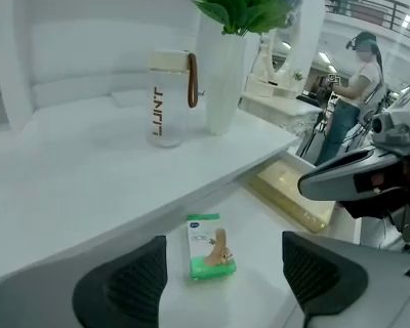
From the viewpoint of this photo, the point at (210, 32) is 22.9 inches away.
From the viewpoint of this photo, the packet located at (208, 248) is 9.7 inches away.
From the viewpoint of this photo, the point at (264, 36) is 35.3 inches away.
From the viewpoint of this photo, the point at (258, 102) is 36.5 inches away.
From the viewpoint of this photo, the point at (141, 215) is 6.5 inches away.
